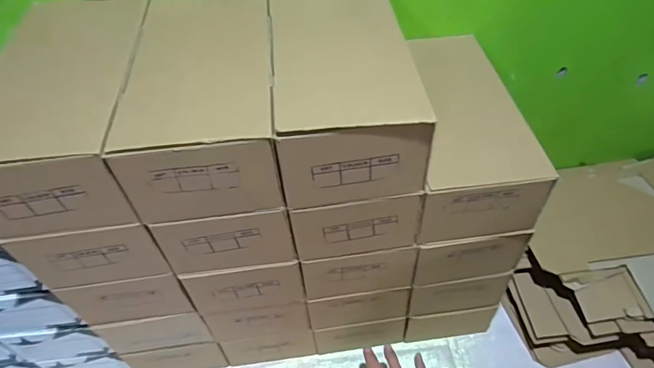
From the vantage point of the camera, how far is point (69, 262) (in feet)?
1.576

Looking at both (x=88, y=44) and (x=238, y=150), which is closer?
(x=238, y=150)

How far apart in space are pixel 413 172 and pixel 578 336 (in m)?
0.457

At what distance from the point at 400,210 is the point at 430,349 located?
1.252 ft

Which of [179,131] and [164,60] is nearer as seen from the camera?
[179,131]

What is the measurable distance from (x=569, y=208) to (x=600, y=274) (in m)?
0.174

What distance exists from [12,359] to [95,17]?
19.35 inches

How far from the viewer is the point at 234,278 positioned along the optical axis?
0.541 m

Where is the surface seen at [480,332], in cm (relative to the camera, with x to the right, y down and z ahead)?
(25.3, 24.4, 75.0)

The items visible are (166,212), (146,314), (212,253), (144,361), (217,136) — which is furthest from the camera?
(144,361)

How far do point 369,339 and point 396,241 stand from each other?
0.860 ft

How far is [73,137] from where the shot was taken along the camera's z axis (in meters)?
0.378

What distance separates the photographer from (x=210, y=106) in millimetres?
405

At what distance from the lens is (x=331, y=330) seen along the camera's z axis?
26.96 inches

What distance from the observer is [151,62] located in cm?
45.1

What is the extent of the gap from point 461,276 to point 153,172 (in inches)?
15.85

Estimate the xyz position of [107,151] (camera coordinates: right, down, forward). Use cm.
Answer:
(-18.1, -2.7, 37.6)

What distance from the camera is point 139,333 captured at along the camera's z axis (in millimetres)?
635

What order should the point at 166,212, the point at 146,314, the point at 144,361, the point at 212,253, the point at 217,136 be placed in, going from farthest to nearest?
the point at 144,361
the point at 146,314
the point at 212,253
the point at 166,212
the point at 217,136

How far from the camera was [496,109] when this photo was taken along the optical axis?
1.724 ft

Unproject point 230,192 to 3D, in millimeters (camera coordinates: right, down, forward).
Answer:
(-90, 7, 426)

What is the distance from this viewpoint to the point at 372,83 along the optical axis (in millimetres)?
415

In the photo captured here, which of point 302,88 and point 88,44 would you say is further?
point 88,44
